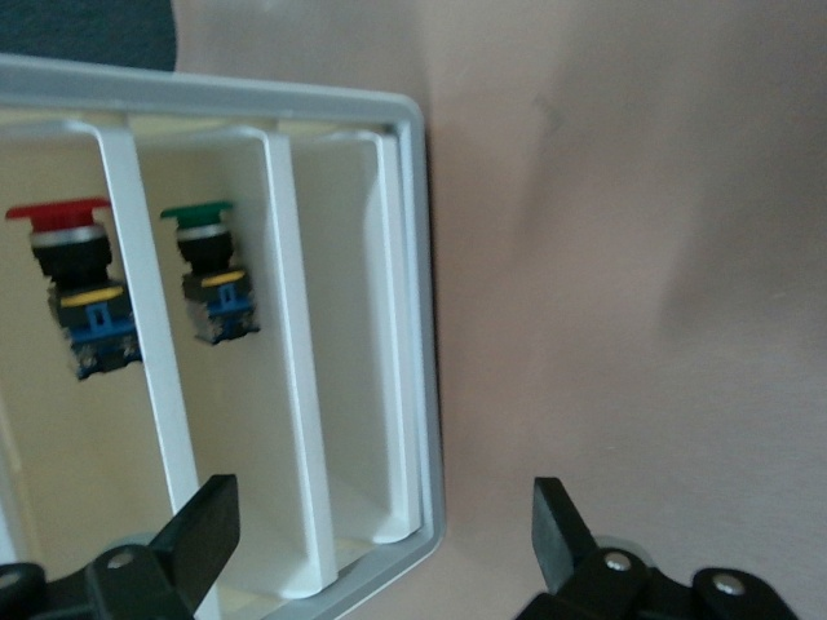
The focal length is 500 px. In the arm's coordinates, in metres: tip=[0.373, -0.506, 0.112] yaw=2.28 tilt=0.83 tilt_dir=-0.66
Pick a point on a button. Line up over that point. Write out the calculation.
Button: pixel (71, 291)
Spot straight below the gripper: (572, 403)
Gap right in the image ~ -0.150 m
Gap up in the image ~ 0.060 m
Image right, in the arm's axes = (cos(yaw), sin(yaw)) = (cos(2.28), sin(2.28)) = (-0.651, 0.759)
Image up, in the arm's axes = (-sin(yaw), cos(yaw)) = (-0.759, -0.651)
Move = gap right * image right + gap up * image up = -0.150 * (-0.651, 0.759) + 0.060 * (-0.759, -0.651) = (0.052, -0.153) m
Target = tip + move = (0.373, -0.506) + (0.052, -0.153) = (0.425, -0.659) m
Length of the move = sqrt(0.052**2 + (-0.153)**2) = 0.162 m
Lined up to begin with (within 0.02 m)? 0.162 >= 0.02, so no
